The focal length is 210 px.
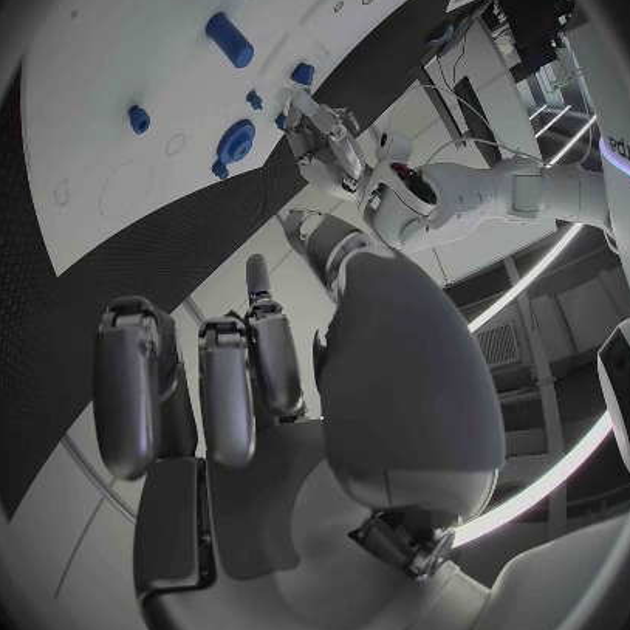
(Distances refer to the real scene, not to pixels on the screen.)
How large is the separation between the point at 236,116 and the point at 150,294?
15.76 inches

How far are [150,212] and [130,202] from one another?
5.9 centimetres

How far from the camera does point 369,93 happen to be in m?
0.535

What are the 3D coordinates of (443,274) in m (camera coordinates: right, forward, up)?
(1.028, 1.483, 0.247)

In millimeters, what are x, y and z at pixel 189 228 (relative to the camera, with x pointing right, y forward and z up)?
(-256, 367, 139)

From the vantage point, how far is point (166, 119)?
4.90 inches

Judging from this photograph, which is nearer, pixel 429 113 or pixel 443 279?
pixel 429 113

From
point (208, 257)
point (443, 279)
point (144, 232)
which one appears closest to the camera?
point (144, 232)

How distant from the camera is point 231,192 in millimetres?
409

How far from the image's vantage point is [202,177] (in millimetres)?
257

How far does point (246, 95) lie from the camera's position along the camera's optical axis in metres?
0.183

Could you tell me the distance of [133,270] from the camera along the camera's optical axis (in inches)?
10.79

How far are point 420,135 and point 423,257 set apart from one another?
0.715 metres

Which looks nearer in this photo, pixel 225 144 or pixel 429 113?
pixel 225 144

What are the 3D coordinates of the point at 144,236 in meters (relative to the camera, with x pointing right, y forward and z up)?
(-0.252, 0.240, 0.091)

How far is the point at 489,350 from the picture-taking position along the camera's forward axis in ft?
6.660

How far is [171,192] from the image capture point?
0.721 feet

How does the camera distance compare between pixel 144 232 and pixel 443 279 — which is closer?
pixel 144 232

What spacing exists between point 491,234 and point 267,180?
1.598 m

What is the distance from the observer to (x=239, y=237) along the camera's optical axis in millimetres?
837

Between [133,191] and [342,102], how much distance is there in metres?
0.540

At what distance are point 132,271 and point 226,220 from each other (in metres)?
0.305

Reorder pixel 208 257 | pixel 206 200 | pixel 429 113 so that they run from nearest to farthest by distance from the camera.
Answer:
pixel 206 200
pixel 208 257
pixel 429 113
